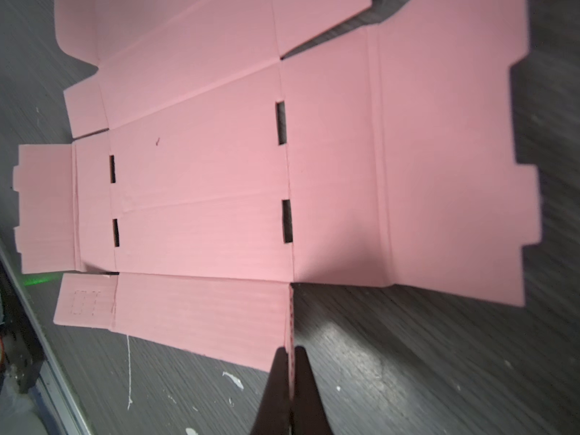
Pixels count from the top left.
Input: Please tell me the depth of pixel x=558, y=23 as seen from the camera.
Output: 77 mm
Input: Give me the range from the camera to pixel x=178, y=93.
Output: 143 mm
Input: Which is the closer of the two, pixel x=557, y=318 or pixel x=360, y=393?
Output: pixel x=557, y=318
